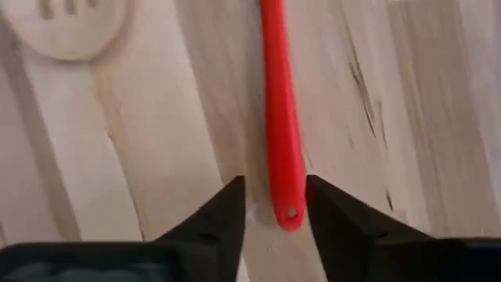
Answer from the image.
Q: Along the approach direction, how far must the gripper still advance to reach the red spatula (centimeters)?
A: roughly 2.5 cm
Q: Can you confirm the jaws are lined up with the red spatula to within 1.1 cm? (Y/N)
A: N
